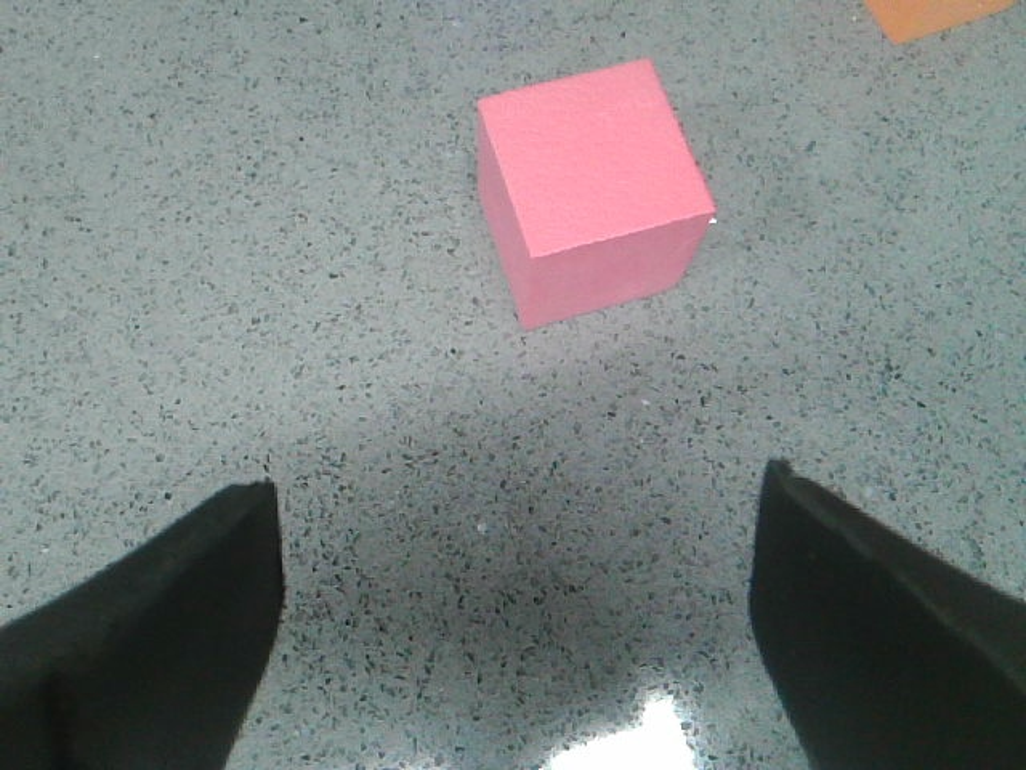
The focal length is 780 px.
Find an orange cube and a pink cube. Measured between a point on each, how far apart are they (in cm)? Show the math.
Orange cube: pixel (909, 28), depth ≈ 33.0 cm
Pink cube: pixel (597, 201), depth ≈ 23.9 cm
Difference in the image plane ≈ 16.5 cm
Depth difference = 33.0 − 23.9 = 9.1 cm
Straight-line distance = √(difference in the image plane² + depth difference²) = √(16.5² + 9.1²) = 18.8 cm
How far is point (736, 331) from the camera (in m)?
0.287
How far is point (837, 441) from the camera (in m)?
0.274
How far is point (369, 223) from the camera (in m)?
0.298
